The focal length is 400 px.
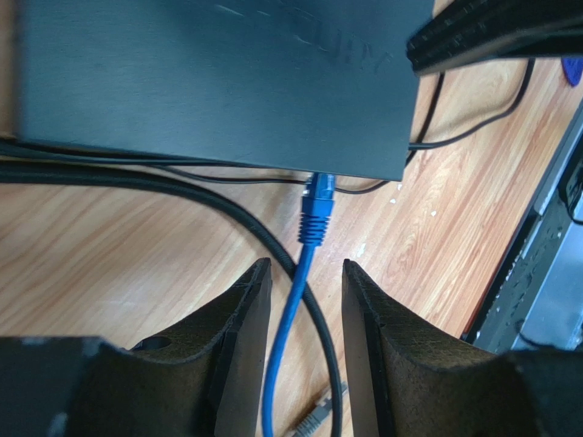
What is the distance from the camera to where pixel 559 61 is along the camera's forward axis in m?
0.367

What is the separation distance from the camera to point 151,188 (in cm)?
14.4

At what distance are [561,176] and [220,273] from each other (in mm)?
448

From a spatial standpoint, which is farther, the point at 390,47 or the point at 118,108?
the point at 390,47

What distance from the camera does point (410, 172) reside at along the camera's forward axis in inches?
9.93

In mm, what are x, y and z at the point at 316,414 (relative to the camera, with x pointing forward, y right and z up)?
(240, 16, -121)

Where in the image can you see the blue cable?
(284, 337)

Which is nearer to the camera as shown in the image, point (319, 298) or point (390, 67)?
point (390, 67)

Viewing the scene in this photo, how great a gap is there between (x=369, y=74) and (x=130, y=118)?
100mm

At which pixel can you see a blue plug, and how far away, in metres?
(315, 206), 0.175 metres

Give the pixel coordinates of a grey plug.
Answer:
(321, 418)

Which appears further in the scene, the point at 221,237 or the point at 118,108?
the point at 221,237

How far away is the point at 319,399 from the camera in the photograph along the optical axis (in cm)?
25.2

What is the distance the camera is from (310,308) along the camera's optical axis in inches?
8.05

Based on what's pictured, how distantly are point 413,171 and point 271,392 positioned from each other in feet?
0.525

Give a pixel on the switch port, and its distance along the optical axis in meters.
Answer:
(342,173), 0.167 meters

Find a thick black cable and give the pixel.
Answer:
[187,186]

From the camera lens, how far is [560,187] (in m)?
0.453

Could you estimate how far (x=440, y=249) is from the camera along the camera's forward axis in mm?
308

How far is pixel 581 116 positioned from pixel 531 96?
0.156 m

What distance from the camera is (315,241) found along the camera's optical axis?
0.593 feet

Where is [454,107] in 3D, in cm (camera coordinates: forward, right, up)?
(26.7, 11.3, 7.6)
